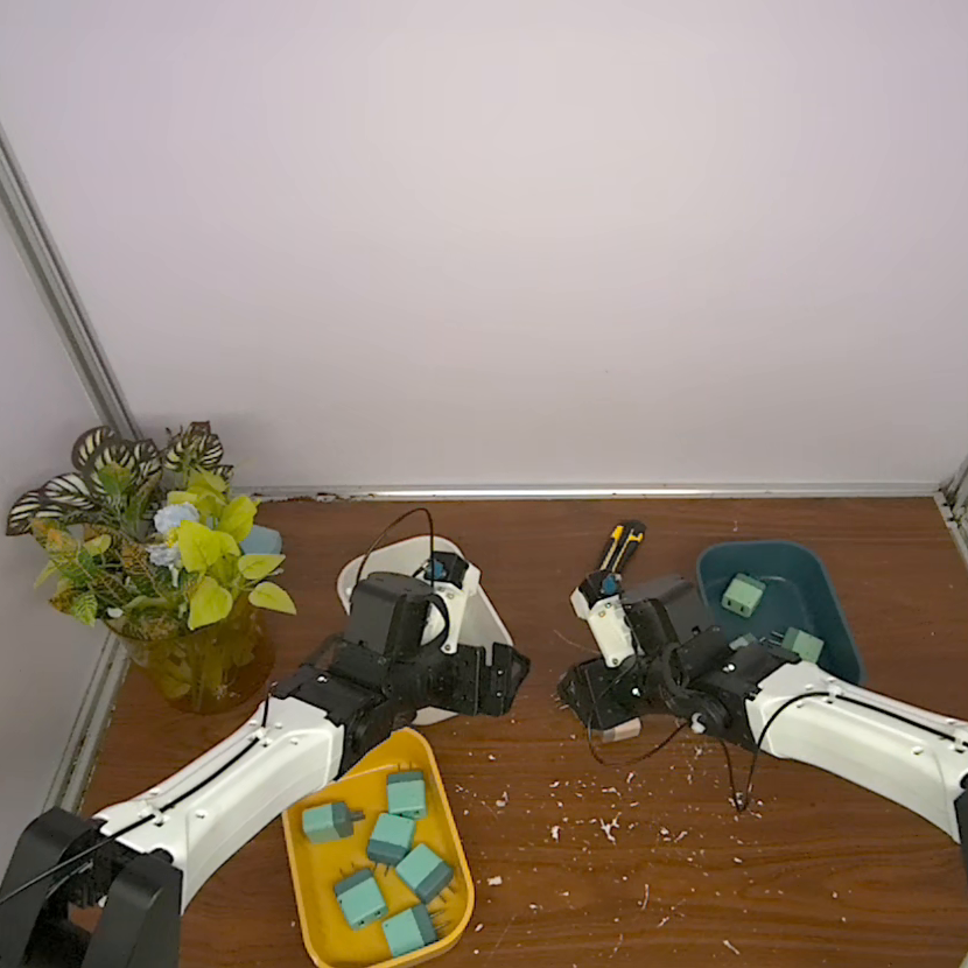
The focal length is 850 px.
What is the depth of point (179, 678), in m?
1.012
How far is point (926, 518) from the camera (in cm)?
122.0
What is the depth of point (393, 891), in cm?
86.4
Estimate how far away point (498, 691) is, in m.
0.781
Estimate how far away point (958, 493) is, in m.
1.237
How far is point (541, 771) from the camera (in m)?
0.954
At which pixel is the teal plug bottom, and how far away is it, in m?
(425, 872), 0.854 m
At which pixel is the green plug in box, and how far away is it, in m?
(744, 593), 1.087 m
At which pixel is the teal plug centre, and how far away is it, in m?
(391, 836), 0.887 m
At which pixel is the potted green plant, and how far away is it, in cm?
(156, 544), 84.9 cm
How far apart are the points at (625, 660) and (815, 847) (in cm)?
31.5
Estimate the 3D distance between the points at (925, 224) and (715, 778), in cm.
68.7
